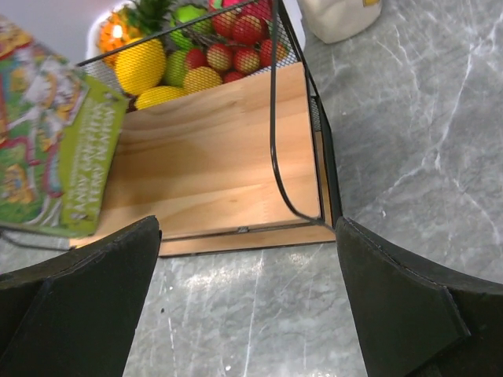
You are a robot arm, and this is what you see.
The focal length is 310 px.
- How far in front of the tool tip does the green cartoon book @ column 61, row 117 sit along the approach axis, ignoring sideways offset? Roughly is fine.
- 0.12 m.
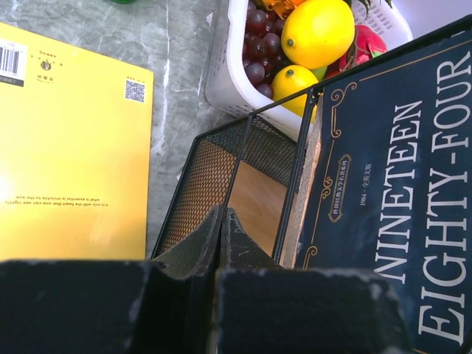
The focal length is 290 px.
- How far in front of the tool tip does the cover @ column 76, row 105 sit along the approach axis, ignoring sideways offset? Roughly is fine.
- 0.11 m.
